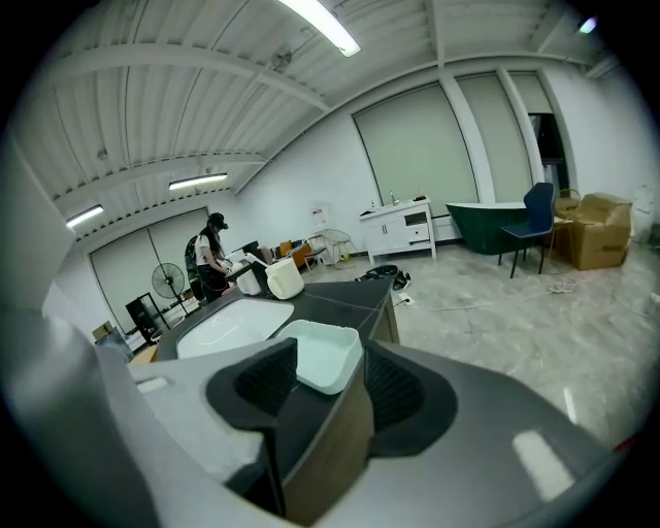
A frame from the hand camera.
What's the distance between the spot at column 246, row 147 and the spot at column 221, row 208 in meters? 2.22
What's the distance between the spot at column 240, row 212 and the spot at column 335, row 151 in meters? 3.57
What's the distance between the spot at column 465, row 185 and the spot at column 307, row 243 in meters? 3.28
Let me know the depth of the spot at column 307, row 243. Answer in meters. 3.62
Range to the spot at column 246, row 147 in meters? 2.55
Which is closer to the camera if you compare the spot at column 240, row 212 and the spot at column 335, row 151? spot at column 335, row 151
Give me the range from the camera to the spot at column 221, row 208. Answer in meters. 3.95
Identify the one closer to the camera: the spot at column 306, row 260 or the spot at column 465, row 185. spot at column 465, row 185
